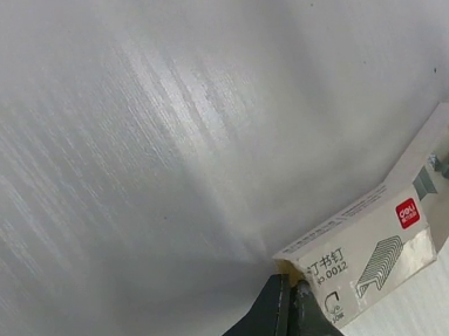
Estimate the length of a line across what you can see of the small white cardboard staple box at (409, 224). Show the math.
Actual size ≈ 3.2 cm
Endpoints: (375, 187), (437, 254)
Size in the image = √((437 - 375)² + (254 - 187)²) = 91 px
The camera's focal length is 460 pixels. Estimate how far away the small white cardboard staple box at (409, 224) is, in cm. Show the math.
Distance from the camera = focal length × actual size / size in the image = 460 × 3.2 / 91 = 16.2 cm
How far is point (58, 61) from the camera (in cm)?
10.8
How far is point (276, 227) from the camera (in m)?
0.147
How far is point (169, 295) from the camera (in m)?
0.133
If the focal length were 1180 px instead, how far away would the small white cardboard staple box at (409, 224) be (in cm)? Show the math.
Distance from the camera = focal length × actual size / size in the image = 1180 × 3.2 / 91 = 41.5 cm
